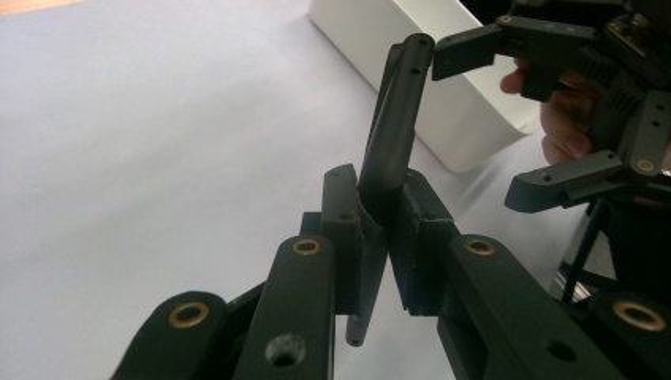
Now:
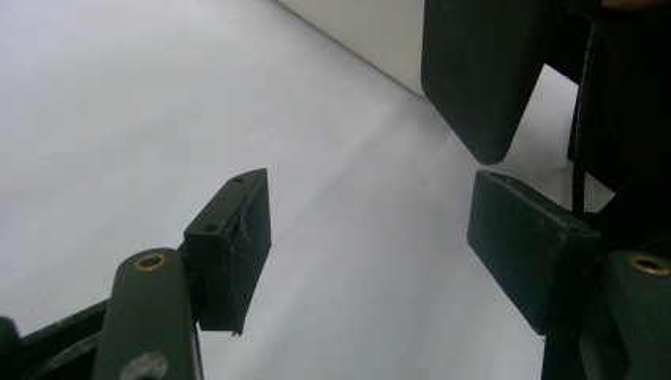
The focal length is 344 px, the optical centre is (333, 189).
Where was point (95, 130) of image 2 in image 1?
[190, 170]
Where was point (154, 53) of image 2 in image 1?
[240, 102]
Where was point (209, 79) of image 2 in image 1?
[279, 133]
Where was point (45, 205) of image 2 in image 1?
[150, 228]
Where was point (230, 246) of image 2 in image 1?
on the gripper
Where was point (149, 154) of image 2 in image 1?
[226, 196]
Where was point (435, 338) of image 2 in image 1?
out of view
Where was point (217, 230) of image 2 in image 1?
on the gripper
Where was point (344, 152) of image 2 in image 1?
hidden
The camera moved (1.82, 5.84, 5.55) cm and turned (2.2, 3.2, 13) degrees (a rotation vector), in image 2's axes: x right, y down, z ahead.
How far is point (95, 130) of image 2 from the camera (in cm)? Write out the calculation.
Same point in image 1: (190, 170)
Lens distortion: small
Without the rotation = (190, 170) rotated by (-2.2, -3.2, -13) degrees = (168, 218)
Shift in y = 218 - 130 = 88 px
Pixels from centre = 218 - 189 = 29 px
Depth = (focal length * move down - pixels from centre * move ahead) / shift = (344 * 5.84 - 29 * 5.55) / 88 = (2008.96 - 160.95) / 88 = 1848.01 / 88 = 21.0 cm
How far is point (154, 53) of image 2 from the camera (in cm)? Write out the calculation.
Same point in image 1: (240, 102)
Lens distortion: small
Without the rotation = (240, 102) rotated by (-2.2, -3.2, -13) degrees = (204, 140)
Shift in y = 140 - 53 = 87 px
Pixels from centre = 140 - 189 = -49 px
Depth = (focal length * move down - pixels from centre * move ahead) / shift = (344 * 5.84 - (-49) * 5.55) / 87 = (2008.96 - (-271.95)) / 87 = 2280.91 / 87 = 26.2 cm
